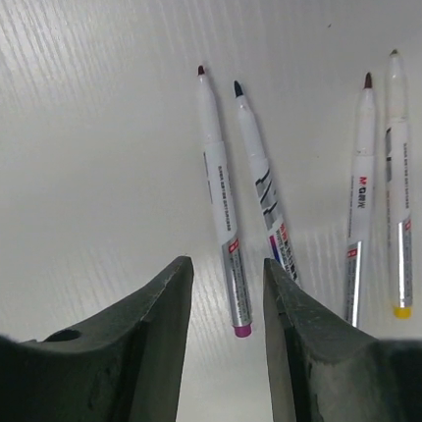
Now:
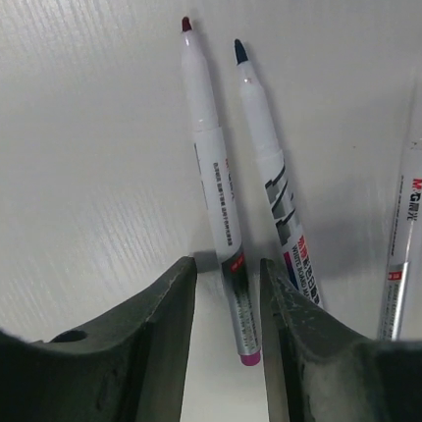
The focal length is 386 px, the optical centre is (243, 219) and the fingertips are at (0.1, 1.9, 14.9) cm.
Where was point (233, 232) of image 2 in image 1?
[231, 219]
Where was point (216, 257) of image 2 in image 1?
[217, 241]
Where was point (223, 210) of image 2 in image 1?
[224, 202]
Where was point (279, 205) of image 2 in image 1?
[265, 198]
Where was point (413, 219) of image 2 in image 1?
[362, 207]
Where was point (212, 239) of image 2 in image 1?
[214, 226]
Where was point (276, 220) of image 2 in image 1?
[263, 209]
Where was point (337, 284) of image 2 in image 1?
[309, 261]
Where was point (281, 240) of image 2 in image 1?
[267, 226]
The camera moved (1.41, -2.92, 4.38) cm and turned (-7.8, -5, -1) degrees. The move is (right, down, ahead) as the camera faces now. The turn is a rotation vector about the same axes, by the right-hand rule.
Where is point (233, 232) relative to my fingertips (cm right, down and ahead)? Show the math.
In image 1: (231, 219)
Lens distortion: small
With the camera's turn undone = (231, 219) rotated by (7.8, 5, 1) degrees = (265, 166)
Shift in y = 166 - 232 = -66 px
Pixels from centre = 166 - 219 = -53 px
Depth = (focal length · move down - pixels from centre · move ahead) / shift = (386 · (-2.92) - (-53) · 4.38) / (-66) = (-1127.12 - (-232.14)) / (-66) = -894.98 / (-66) = 13.6 cm
Right of the camera = (x - centre x) · depth / focal length = (233 - 243) · 13.6 / 386 = -0.4 cm
Down from the camera = (y - centre y) · depth / focal length = (232 - 219) · 13.6 / 386 = 0.5 cm
Offset = (right, down, depth) - fingertips = (-0.4, 0.5, 13.6) - (0.1, 1.9, 14.9) = (-0.5, -1.4, -1.3) cm
Between the fingers? no
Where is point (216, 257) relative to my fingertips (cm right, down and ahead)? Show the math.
In image 1: (217, 241)
Lens distortion: small
With the camera's turn undone = (217, 241) rotated by (7.8, 5, 1) degrees = (251, 188)
Shift in y = 188 - 257 = -69 px
Pixels from centre = 188 - 219 = -31 px
Depth = (focal length · move down - pixels from centre · move ahead) / shift = (386 · (-2.92) - (-31) · 4.38) / (-69) = (-1127.12 - (-135.78)) / (-69) = -991.34 / (-69) = 14.4 cm
Right of the camera = (x - centre x) · depth / focal length = (216 - 243) · 14.4 / 386 = -1.0 cm
Down from the camera = (y - centre y) · depth / focal length = (257 - 219) · 14.4 / 386 = 1.4 cm
Offset = (right, down, depth) - fingertips = (-1.0, 1.4, 14.4) - (0.1, 1.9, 14.9) = (-1.1, -0.5, -0.5) cm
Between the fingers? yes
